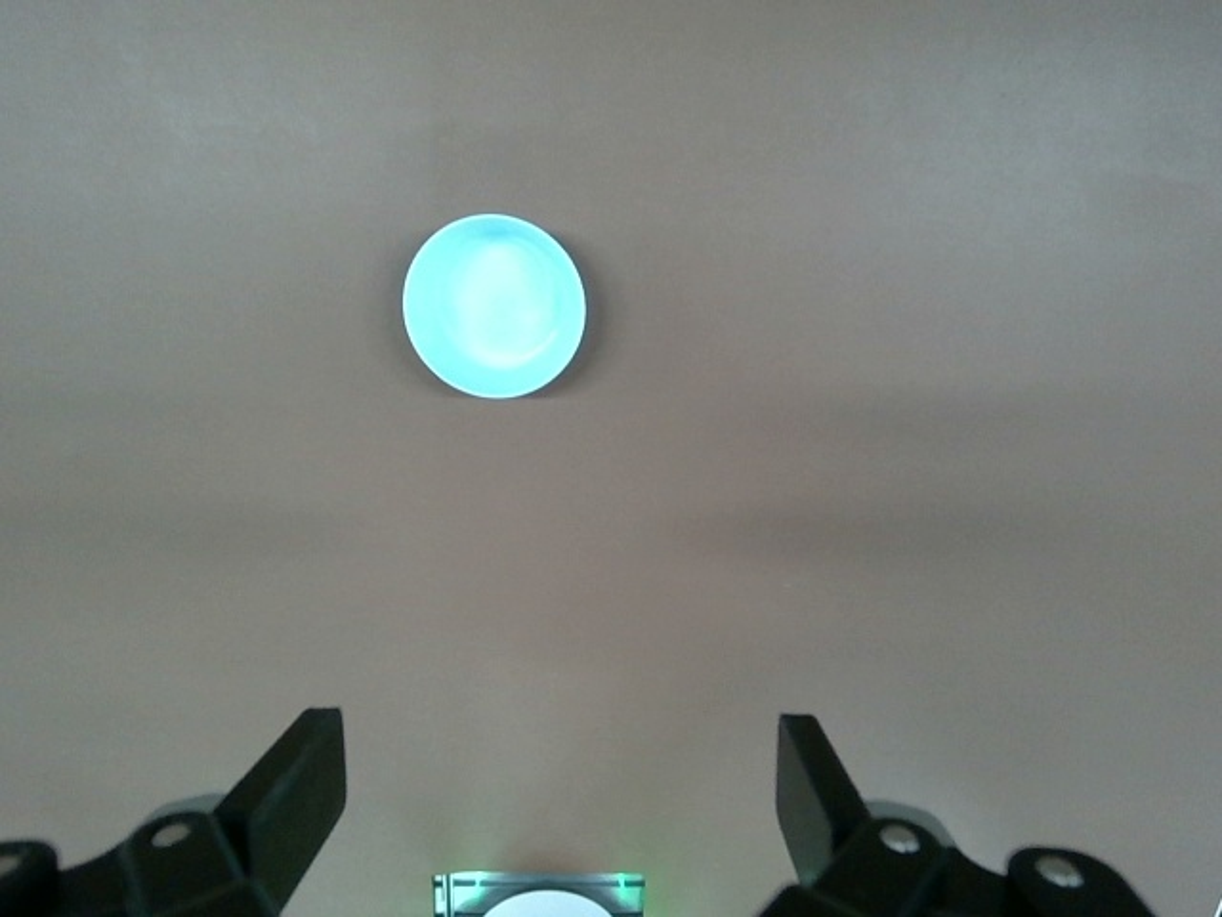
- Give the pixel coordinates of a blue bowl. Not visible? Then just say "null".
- 497,306
